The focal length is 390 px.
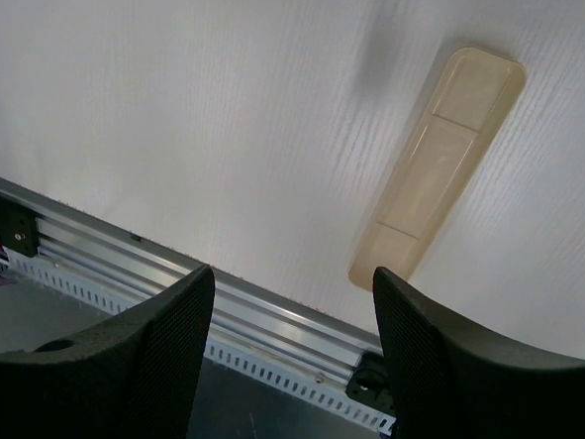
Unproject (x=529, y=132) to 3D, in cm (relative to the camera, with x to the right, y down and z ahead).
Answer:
(16.0, -5.9, 25.7)

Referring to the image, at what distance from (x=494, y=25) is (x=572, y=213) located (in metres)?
0.14

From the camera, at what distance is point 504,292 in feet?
1.05

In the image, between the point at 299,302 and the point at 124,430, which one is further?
the point at 299,302

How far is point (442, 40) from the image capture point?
0.811 ft

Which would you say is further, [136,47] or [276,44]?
[136,47]

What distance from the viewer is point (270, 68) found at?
29.2 centimetres

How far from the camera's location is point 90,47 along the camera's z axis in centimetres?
33.0

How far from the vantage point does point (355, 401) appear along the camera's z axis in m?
0.43

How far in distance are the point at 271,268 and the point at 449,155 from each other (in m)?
0.20

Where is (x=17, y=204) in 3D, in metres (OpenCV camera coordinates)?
(-0.316, -0.017, 0.446)

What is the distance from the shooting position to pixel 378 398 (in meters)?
0.41

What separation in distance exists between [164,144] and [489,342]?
334 millimetres

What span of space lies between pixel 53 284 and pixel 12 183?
5.76 inches

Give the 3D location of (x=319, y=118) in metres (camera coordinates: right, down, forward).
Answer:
(0.021, -0.078, 0.298)

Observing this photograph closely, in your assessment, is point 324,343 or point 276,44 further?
point 324,343

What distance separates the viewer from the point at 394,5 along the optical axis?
247mm

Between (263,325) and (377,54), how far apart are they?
0.30 metres

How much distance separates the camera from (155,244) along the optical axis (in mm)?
423

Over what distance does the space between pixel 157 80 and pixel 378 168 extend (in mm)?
198

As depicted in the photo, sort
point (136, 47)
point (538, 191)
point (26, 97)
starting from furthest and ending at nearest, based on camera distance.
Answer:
point (26, 97) → point (136, 47) → point (538, 191)

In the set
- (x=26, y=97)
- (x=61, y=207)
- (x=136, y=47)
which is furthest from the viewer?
(x=61, y=207)

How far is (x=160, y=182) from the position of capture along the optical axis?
379mm
